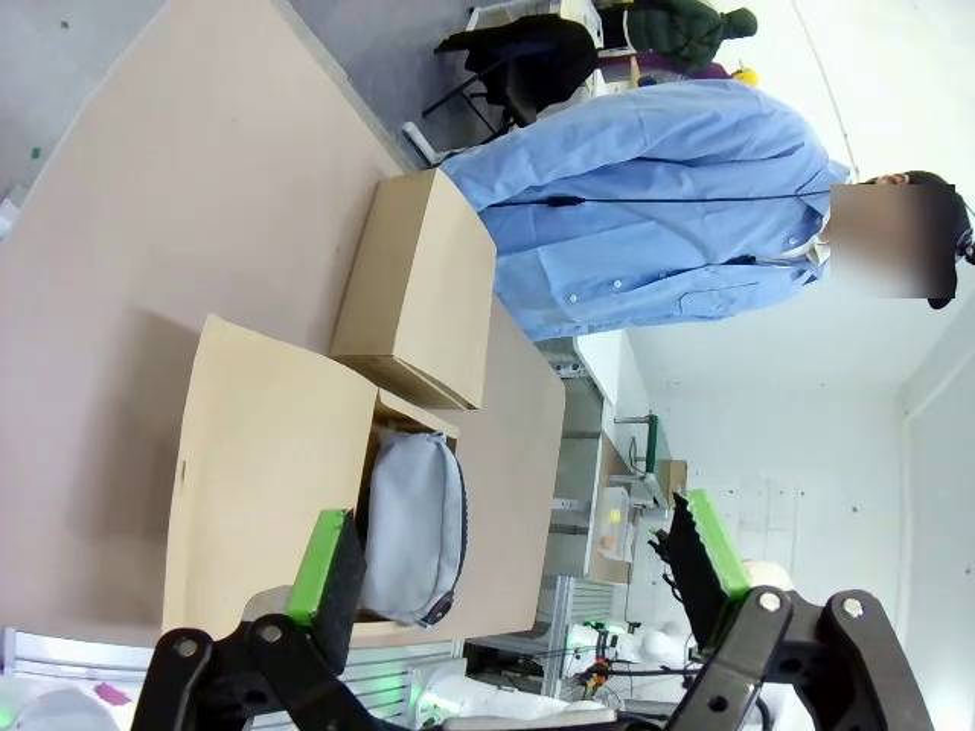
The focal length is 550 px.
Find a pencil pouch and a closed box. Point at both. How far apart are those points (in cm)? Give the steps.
Pencil pouch: pixel (413, 526), depth ≈ 58.0 cm
Closed box: pixel (419, 291), depth ≈ 58.6 cm
Offset in the image plane ≈ 25.3 cm
Depth offset = 58.6 − 58.0 = 0.6 cm
Distance = √(offset in the image plane² + depth offset²) = √(25.3² + 0.6²) = 25.3 cm
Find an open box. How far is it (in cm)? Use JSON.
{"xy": [261, 474], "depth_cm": 39.3}
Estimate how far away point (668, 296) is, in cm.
96.0
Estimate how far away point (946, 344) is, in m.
2.55
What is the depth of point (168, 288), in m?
0.40
